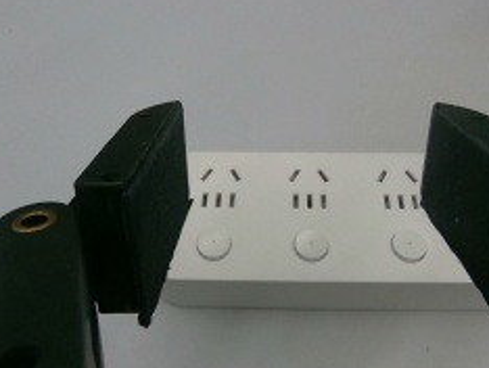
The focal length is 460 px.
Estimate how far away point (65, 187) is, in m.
0.256
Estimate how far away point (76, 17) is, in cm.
35.3
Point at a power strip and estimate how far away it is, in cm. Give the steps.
Position in the image: (310, 235)
Opposite edges: (324, 153), (324, 308)
Size in the image = 308 - 153 = 155 px
Physical size ≈ 7.3 cm
Distance from the camera = focal length · physical size / size in the image = 460 · 7.3 / 155 = 21.7 cm
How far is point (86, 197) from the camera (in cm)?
7.6
